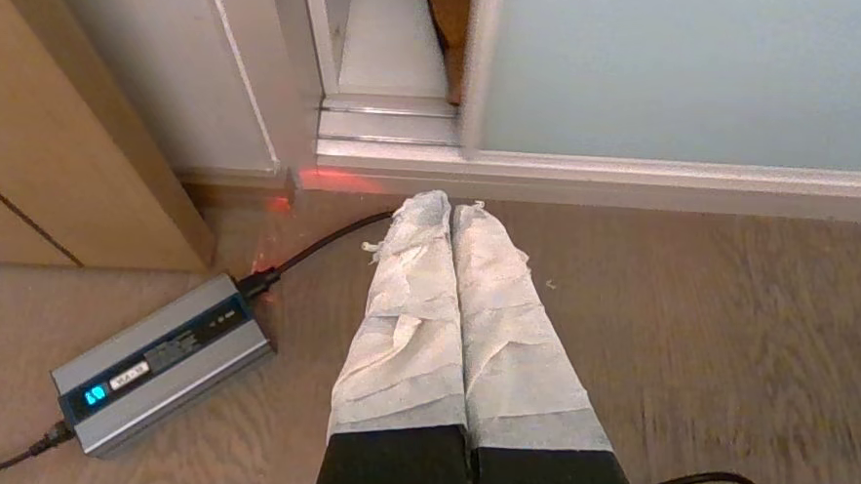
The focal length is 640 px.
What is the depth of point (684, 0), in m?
0.509
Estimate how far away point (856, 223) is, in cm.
76.4
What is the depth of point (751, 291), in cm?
73.3
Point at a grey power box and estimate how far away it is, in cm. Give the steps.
Position in the image: (198, 341)
Edges: (65, 420), (251, 312)
Apparent size = sqrt((251 - 65)^2 + (420 - 312)^2) = 215 px
True size: about 21.3 cm
Depth = focal length * true size / apparent size = 640 * 21.3 / 215 = 63.4 cm
